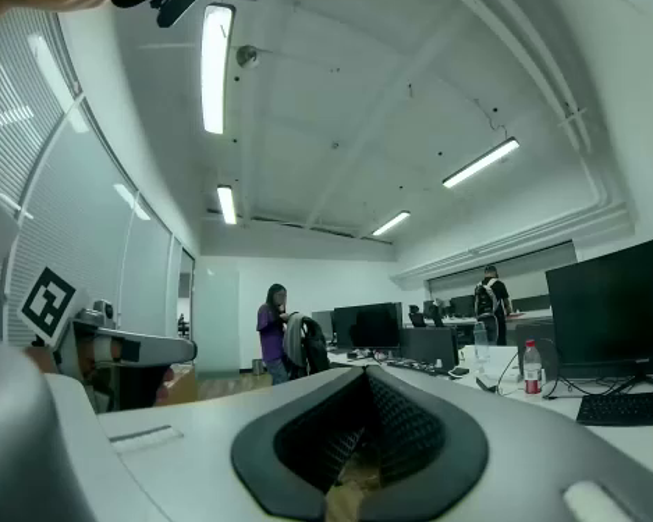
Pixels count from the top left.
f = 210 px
Estimate the distance from the camera to point (219,327). (Unit: meters) No need to be exact. -> 4.0 meters
Please determine how far apart point (291,331) and point (423,130) are. (Unit: meters) No need to be exact. -> 3.0 meters
what is distance of point (201,137) to the camera
(Unit: meters) No need to be exact. -> 2.8 meters
Which lies at the greater depth: point (173,298) or point (423,130)? -> point (173,298)
Along the viewing direction, how far away is point (291,331) in meters? No need to be exact. -> 1.4 meters
